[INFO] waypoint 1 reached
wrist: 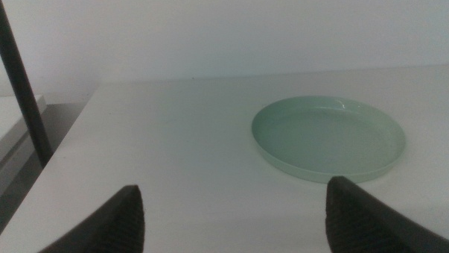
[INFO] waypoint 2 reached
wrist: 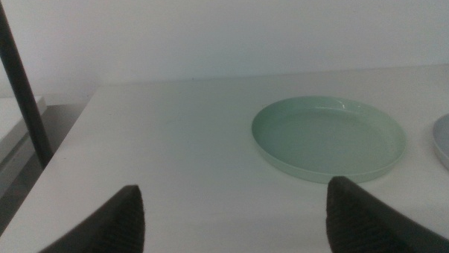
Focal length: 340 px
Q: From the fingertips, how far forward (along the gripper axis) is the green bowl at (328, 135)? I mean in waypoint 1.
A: 29.7 cm
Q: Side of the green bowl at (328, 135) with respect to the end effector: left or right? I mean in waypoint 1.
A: right
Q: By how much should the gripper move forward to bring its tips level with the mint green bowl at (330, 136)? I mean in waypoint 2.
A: 29.5 cm
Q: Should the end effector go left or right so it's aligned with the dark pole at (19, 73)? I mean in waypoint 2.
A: left
